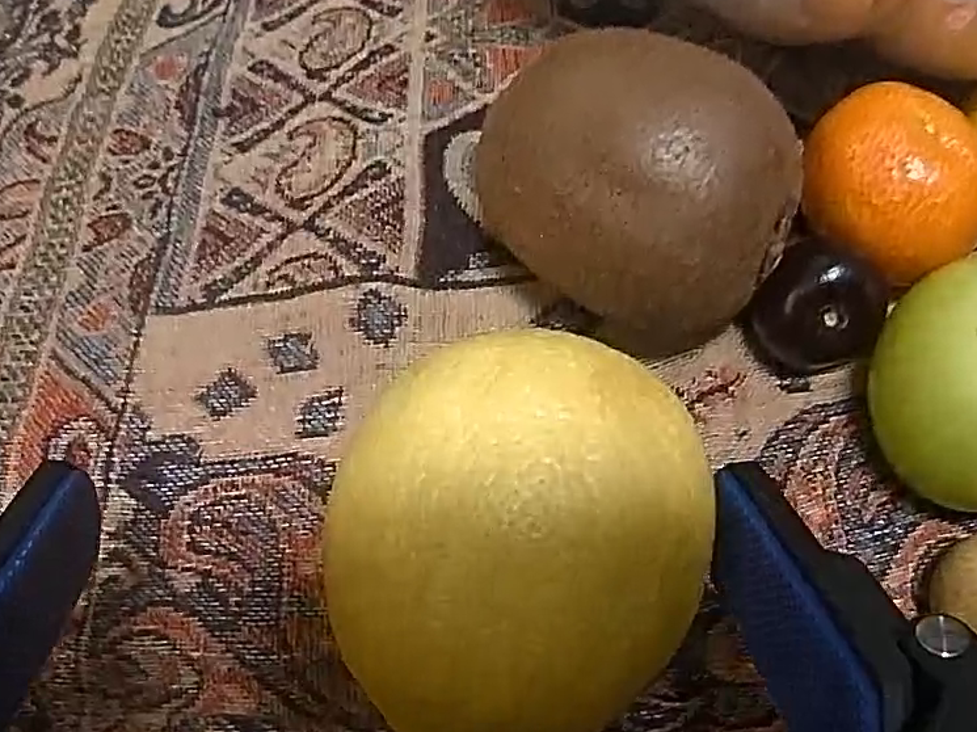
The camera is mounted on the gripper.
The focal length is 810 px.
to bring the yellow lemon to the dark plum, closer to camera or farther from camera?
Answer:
Farther
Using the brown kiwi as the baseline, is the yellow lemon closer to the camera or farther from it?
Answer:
Closer
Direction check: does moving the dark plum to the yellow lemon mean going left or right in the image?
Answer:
Left
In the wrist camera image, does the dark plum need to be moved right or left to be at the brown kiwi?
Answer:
Left
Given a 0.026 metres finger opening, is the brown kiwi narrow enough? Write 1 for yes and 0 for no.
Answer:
0
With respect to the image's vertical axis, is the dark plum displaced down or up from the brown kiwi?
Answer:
Down
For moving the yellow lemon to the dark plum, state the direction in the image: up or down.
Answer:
Up
